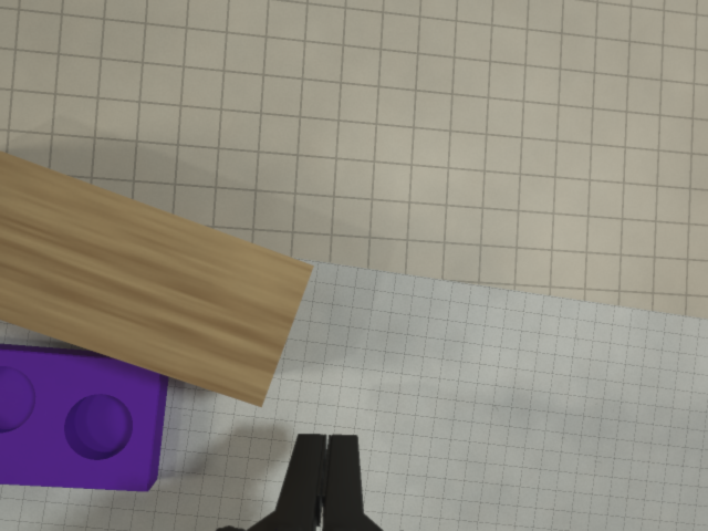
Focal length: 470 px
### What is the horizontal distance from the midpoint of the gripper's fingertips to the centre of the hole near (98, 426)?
8.4 centimeters

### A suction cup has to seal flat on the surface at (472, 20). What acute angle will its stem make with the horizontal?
90 degrees

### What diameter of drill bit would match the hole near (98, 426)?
2.5 centimeters

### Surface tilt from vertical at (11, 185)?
90 degrees

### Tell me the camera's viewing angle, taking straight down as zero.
6 degrees

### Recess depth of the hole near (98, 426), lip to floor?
0.8 centimeters

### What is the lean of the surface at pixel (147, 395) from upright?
90 degrees

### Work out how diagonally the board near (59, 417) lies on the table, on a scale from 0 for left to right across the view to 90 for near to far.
6 degrees

